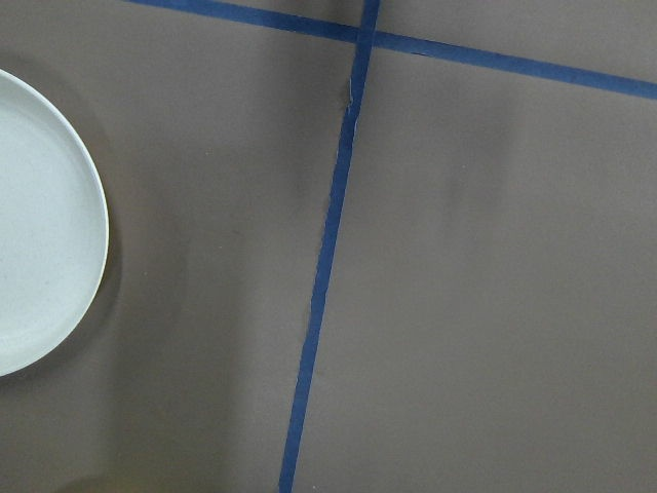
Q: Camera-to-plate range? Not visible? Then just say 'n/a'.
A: About 31.8cm
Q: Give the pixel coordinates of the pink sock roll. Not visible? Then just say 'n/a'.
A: n/a
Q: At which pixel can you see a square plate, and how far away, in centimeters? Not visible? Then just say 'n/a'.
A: n/a
